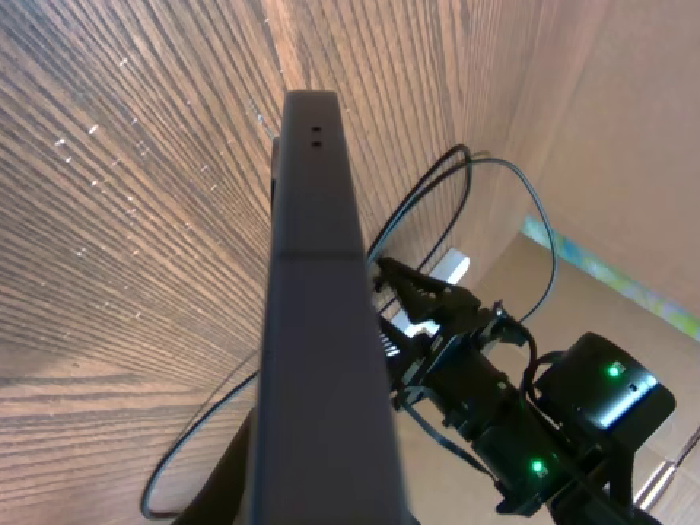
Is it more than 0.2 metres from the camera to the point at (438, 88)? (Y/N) Y
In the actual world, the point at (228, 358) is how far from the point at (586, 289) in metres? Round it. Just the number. 0.88
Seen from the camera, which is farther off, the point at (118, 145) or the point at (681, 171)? point at (681, 171)
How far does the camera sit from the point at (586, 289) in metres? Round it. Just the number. 0.99
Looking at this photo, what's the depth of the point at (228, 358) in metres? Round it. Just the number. 0.31
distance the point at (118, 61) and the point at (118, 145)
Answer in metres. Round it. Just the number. 0.03
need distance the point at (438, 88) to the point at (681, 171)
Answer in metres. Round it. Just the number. 0.49
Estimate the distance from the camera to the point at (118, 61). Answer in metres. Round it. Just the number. 0.14
